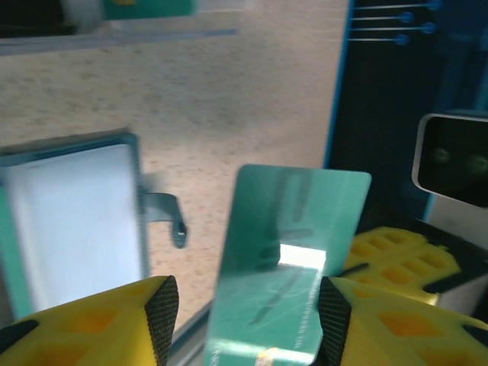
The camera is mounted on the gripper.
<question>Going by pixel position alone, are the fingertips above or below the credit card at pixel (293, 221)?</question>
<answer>Below</answer>
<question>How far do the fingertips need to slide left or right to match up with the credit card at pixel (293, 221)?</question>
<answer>Right 15 millimetres</answer>
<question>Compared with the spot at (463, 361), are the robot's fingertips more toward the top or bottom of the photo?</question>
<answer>Top</answer>
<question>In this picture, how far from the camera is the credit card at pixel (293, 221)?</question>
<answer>99 millimetres</answer>
